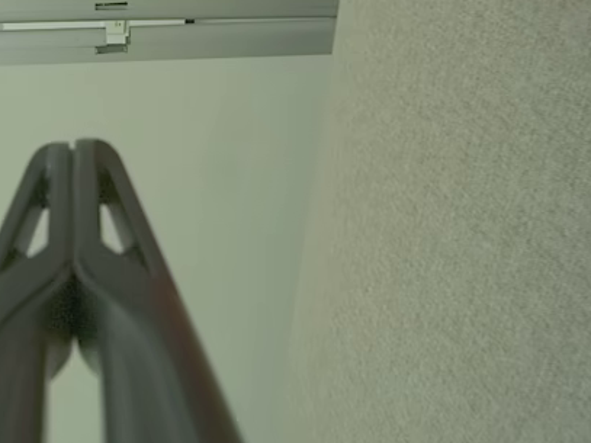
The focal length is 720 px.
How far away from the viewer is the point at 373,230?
0.348 metres

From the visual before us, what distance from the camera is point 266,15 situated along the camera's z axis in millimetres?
551

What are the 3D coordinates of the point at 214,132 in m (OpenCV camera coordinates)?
(-0.067, -0.077, 0.647)

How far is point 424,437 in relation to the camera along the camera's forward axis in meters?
0.327

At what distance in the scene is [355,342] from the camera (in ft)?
1.246

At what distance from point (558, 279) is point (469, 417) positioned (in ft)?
0.242

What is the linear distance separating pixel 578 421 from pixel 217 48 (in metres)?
0.390

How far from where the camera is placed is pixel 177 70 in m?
0.567

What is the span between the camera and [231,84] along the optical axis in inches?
23.68

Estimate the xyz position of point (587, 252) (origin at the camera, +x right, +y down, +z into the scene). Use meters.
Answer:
(0.076, 0.006, 0.234)

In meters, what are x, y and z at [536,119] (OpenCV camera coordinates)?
(0.069, -0.032, 0.244)

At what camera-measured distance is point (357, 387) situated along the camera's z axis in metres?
0.383

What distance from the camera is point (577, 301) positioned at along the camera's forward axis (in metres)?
0.240

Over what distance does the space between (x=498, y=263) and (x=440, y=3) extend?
0.092 meters

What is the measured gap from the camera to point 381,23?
12.65 inches
